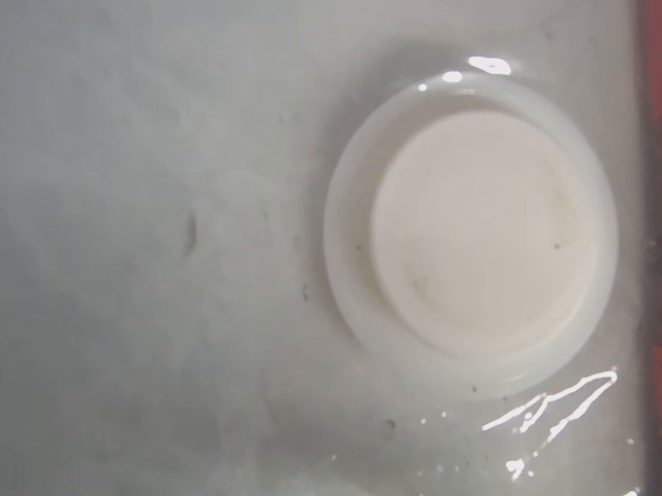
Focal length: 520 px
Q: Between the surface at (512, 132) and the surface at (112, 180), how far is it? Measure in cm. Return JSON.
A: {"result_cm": 6.9}
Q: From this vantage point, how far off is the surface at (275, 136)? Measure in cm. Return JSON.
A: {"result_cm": 8.8}
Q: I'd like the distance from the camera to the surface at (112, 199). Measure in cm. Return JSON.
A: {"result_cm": 8.2}
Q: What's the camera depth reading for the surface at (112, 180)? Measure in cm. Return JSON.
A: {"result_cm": 8.2}
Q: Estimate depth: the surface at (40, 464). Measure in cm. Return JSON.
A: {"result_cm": 7.7}
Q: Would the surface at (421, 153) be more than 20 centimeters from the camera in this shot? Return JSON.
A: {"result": false}
